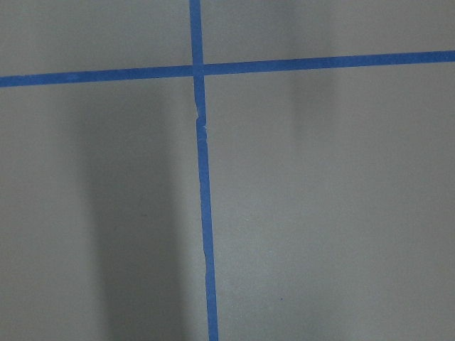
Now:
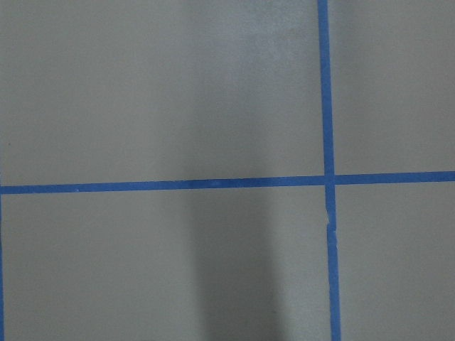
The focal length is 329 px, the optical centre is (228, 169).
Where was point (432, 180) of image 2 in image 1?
[300, 68]
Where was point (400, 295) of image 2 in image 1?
[269, 188]
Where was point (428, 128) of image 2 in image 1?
[297, 12]
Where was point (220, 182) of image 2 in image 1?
[77, 75]
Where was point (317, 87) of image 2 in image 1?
out of view
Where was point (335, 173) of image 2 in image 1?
[204, 62]
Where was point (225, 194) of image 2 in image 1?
[85, 89]
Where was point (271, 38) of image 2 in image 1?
out of view
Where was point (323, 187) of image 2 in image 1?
[191, 78]
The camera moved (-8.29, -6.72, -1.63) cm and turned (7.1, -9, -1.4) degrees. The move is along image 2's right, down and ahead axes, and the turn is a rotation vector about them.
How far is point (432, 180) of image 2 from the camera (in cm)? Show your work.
Match in image 1: (300, 68)
Lens distortion: small
Corrected for the turn = (300, 68) rotated by (-7.1, 9, 1.4) degrees = (356, 110)
Shift in x = 356 - 432 = -76 px
Pixels from centre = 356 - 228 = 128 px
Depth = (focal length * move right - pixels from centre * move ahead) / shift = (329 * (-8.29) - 128 * (-1.63)) / (-76) = (-2727.41 - (-208.64)) / (-76) = -2518.77 / (-76) = 33.1 cm
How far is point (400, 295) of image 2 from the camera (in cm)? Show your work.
Match in image 1: (269, 188)
Lens distortion: small
Corrected for the turn = (269, 188) rotated by (-7.1, 9, 1.4) degrees = (323, 233)
Shift in x = 323 - 400 = -77 px
Pixels from centre = 323 - 228 = 95 px
Depth = (focal length * move right - pixels from centre * move ahead) / shift = (329 * (-8.29) - 95 * (-1.63)) / (-77) = (-2727.41 - (-154.85)) / (-77) = -2572.56 / (-77) = 33.4 cm
